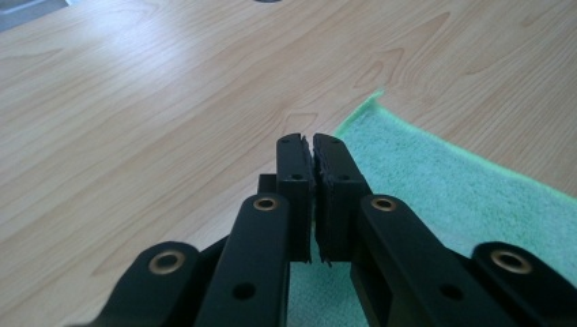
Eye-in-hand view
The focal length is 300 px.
<question>please estimate depth for point column 256, row 215</question>
<answer>0.075 m</answer>
<question>Check if the towel at column 449, row 184 is closer to camera than point column 510, row 97.</question>
<answer>Yes</answer>
<question>Could you check if point column 196, row 203 is closer to the camera than 0.07 m?</question>
<answer>No</answer>
<question>How far from the camera would you say point column 74, row 135 is?</question>
<answer>0.187 m</answer>
